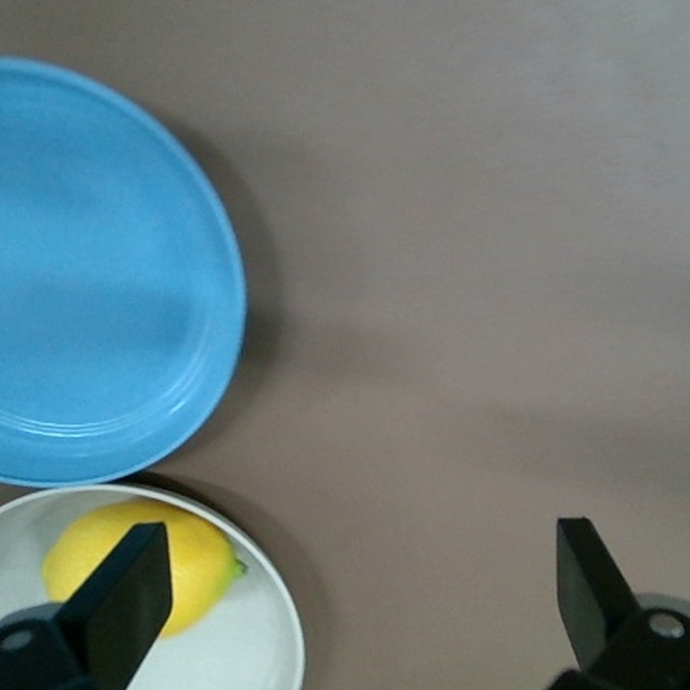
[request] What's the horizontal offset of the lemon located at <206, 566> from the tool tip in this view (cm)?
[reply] I'd say 8.7 centimetres to the left.
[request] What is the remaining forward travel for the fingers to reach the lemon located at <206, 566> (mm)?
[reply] Around 149 millimetres forward.
